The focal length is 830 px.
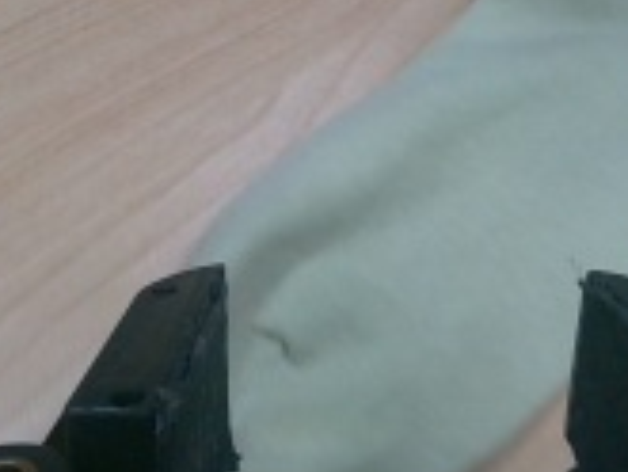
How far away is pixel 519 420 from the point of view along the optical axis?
0.149m

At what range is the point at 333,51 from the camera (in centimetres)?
20.1

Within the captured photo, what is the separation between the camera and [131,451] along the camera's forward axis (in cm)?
7.3

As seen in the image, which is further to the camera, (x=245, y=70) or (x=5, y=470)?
(x=245, y=70)

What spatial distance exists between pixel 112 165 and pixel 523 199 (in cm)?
8.8

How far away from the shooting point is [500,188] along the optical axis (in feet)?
0.589

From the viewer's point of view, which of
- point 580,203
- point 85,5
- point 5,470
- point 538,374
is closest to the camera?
point 5,470

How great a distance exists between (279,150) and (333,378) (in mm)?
56

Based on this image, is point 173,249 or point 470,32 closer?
point 173,249

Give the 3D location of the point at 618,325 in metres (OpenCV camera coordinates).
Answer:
(0.034, 0.010, 0.090)

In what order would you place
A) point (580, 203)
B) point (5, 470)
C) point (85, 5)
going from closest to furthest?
1. point (5, 470)
2. point (580, 203)
3. point (85, 5)

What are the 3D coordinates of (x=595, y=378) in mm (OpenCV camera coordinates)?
(33, 17, 95)

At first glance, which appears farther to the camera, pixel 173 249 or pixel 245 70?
pixel 245 70

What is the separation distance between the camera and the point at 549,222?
175 mm

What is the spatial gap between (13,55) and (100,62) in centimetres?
2.0

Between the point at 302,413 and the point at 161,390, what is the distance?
0.243ft

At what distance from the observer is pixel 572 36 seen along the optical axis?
0.683ft

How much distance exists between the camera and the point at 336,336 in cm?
15.7

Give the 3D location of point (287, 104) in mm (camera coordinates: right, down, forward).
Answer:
(-6, -29, 190)

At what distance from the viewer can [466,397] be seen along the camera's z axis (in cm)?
15.1

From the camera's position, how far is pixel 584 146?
0.188 metres

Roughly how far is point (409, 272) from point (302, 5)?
0.080 metres
